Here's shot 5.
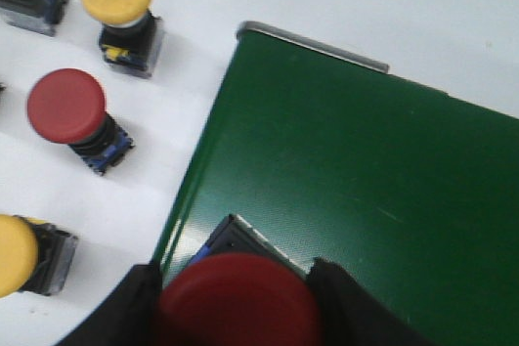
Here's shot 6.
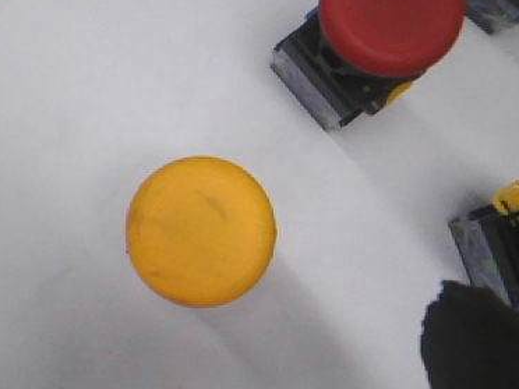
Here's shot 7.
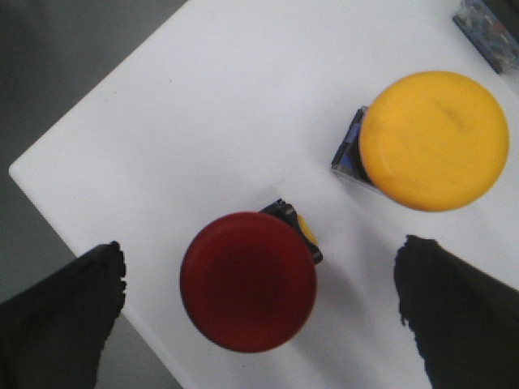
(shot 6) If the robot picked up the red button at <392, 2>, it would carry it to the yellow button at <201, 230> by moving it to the left in the frame.
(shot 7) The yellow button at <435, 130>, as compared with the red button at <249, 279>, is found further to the right in the image.
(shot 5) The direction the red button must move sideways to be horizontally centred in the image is right.
